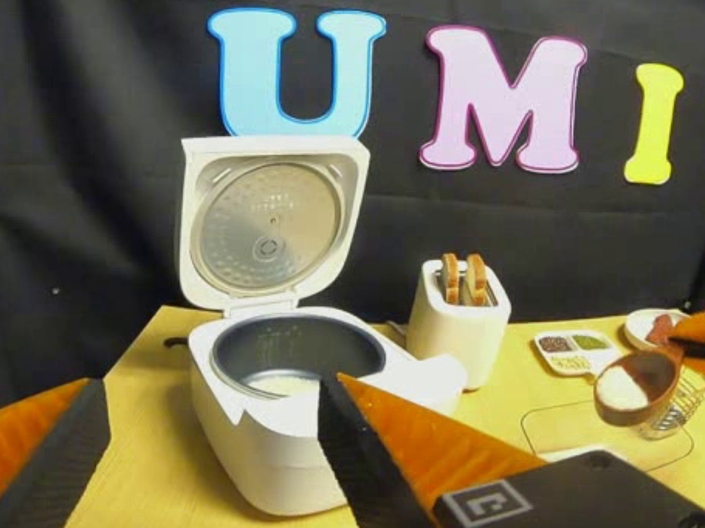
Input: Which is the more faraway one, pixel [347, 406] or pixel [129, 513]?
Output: Pixel [129, 513] is further.
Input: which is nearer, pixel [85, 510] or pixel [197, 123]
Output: pixel [85, 510]
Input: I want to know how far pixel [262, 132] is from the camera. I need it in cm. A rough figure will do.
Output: Approximately 84 cm.
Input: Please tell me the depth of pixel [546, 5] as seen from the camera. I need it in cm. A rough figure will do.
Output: Roughly 84 cm from the viewpoint.
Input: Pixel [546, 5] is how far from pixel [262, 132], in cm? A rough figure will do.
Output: About 66 cm.
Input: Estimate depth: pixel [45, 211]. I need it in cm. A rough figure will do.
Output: It's 81 cm away.
